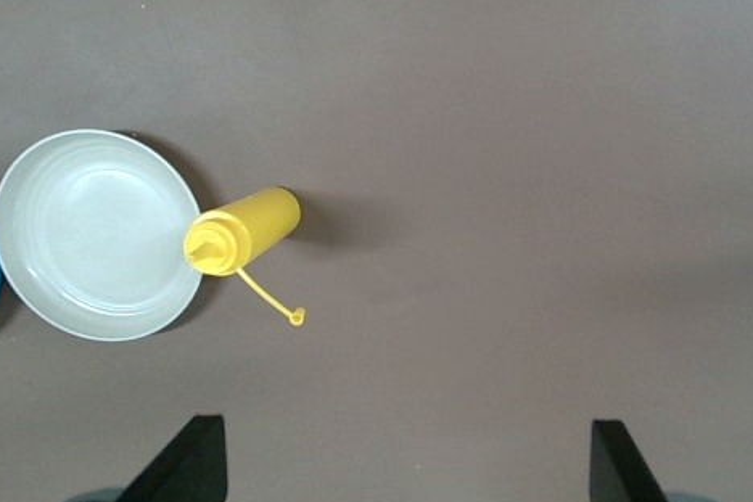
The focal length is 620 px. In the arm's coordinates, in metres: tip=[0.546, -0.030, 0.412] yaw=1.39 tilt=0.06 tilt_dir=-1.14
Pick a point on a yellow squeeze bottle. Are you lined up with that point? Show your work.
Yellow squeeze bottle: pixel (230, 235)
Going straight down, the gripper lands at: (458, 205)
Error right in the image ≈ -0.158 m
Error up in the image ≈ 0.001 m
Image right, in the arm's axes = (cos(yaw), sin(yaw)) = (cos(1.39), sin(1.39)) = (0.180, 0.984)
Image up, in the arm's axes = (-sin(yaw), cos(yaw)) = (-0.984, 0.180)
Move = error right · image right + error up · image up = -0.158 · (0.180, 0.984) + 0.001 · (-0.984, 0.180) = (-0.029, -0.155) m
Goal = tip + move = (0.546, -0.030) + (-0.029, -0.155) = (0.517, -0.185) m
Length of the move = √((-0.029)² + (-0.155)²) = 0.158 m
Lined up (within 0.02 m)? 0.158 ≥ 0.02, so no
